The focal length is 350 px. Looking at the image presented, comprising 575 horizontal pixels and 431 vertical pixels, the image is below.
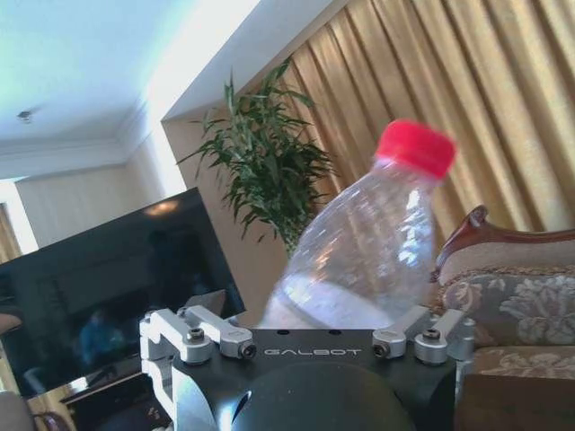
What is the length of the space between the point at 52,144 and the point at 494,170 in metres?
3.30

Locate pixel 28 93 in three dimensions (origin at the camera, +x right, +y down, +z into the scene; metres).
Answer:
(-1.623, -0.792, 2.210)

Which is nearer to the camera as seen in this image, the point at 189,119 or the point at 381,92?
the point at 381,92

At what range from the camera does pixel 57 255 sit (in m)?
2.28

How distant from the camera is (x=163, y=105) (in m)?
2.62

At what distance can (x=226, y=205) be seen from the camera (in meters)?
2.89

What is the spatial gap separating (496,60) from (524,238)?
97.7 centimetres

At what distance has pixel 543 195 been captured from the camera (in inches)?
71.88

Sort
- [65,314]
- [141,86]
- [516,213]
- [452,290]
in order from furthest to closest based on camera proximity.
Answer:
[141,86] → [65,314] → [516,213] → [452,290]

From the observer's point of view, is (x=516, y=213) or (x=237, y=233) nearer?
(x=516, y=213)

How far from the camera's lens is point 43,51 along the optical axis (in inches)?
75.62

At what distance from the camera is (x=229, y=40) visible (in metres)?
2.03

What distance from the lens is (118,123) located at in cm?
305.8

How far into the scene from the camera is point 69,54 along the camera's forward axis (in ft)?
6.63

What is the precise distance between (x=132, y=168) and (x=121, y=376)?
183.2 centimetres

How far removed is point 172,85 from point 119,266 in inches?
51.23

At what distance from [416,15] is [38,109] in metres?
2.52

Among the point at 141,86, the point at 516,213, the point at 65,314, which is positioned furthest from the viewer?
the point at 141,86

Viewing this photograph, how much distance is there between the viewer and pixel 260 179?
6.882 feet

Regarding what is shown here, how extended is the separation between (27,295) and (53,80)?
135.2 cm

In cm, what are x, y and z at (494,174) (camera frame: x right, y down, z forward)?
(119.1, -24.7, 197.3)

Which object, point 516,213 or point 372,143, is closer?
point 516,213

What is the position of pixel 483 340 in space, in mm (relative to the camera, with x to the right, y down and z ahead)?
(769, 472, 1341)
